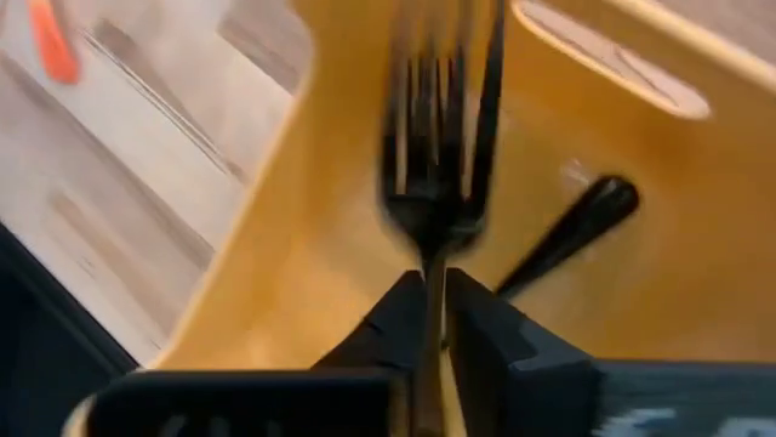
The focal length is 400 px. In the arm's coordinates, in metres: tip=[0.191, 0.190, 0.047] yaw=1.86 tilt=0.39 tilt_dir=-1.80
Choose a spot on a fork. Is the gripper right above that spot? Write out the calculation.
Fork: pixel (438, 214)
Going straight down, the gripper lands at: (462, 249)
Gap right in the image ≈ -0.006 m
Gap up in the image ≈ 0.014 m
Image right, in the arm's axes = (cos(yaw), sin(yaw)) = (cos(1.86), sin(1.86)) = (-0.285, 0.958)
Image up, in the arm's axes = (-sin(yaw), cos(yaw)) = (-0.958, -0.285)
Move = gap right · image right + gap up · image up = -0.006 · (-0.285, 0.958) + 0.014 · (-0.958, -0.285) = (-0.012, -0.010) m
Target = tip + move = (0.191, 0.190) + (-0.012, -0.010) = (0.179, 0.180) m
Length of the move = √((-0.012)² + (-0.010)²) = 0.016 m
Lined up (within 0.02 m)? 0.016 < 0.02, so yes
